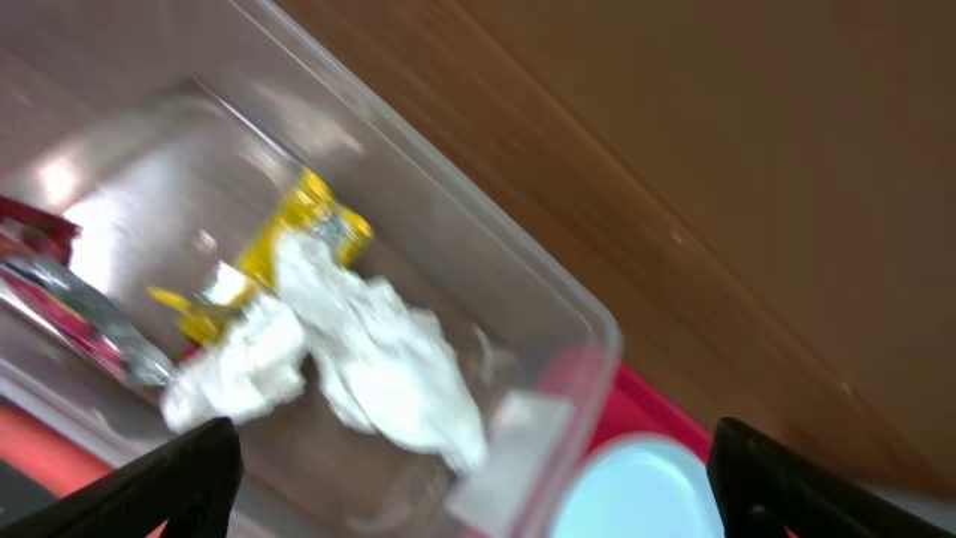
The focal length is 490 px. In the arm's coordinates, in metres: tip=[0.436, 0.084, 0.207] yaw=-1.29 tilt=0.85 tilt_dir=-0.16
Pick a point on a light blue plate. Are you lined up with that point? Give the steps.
Light blue plate: at (638, 495)
Where the gripper would land, going straight down: (316, 421)
Gap right in the picture ≈ 0.237 m
Gap up in the picture ≈ -0.052 m
Picture right, in the arm's axes = (cos(yaw), sin(yaw)) = (cos(-1.29), sin(-1.29)) = (0.277, -0.961)
Picture up, in the arm's axes = (-sin(yaw), cos(yaw)) = (0.961, 0.277)
Move = gap right × picture right + gap up × picture up = 0.237 × (0.277, -0.961) + (-0.052) × (0.961, 0.277) = (0.016, -0.242) m
Target = tip + move = (0.436, 0.084) + (0.016, -0.242) = (0.452, -0.158) m
Distance to move = √(0.016² + (-0.242)²) = 0.243 m
Lined up (within 0.02 m)? 0.243 ≥ 0.02, so no
